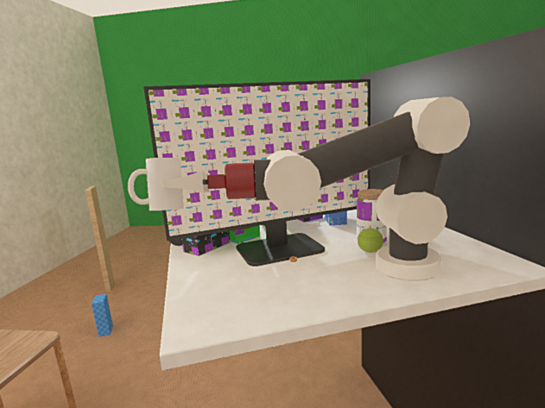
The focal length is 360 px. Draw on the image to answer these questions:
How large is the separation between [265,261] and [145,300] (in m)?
2.124

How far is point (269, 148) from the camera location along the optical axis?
93.9 centimetres

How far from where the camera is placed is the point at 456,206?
3.413 feet

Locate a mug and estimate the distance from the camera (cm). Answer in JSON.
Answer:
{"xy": [155, 187], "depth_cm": 70.6}

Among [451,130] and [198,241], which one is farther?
[198,241]

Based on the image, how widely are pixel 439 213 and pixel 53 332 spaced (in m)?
1.575

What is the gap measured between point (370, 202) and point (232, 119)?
0.418 meters

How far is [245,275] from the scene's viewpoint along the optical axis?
860 mm

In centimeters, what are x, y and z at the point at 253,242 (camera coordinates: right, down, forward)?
(-5.5, 11.3, 105.3)

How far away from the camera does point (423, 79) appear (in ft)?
3.678

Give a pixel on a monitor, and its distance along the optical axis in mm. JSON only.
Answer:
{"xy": [246, 136], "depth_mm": 913}

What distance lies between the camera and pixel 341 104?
0.980 m

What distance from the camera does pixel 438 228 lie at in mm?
757

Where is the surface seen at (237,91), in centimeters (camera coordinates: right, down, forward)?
(-8.3, -27.2, 88.4)

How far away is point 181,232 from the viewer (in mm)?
907

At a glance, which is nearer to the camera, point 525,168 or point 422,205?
point 422,205

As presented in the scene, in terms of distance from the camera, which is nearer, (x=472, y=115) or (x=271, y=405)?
(x=472, y=115)

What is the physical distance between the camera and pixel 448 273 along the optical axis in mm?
797

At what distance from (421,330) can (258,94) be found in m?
1.000
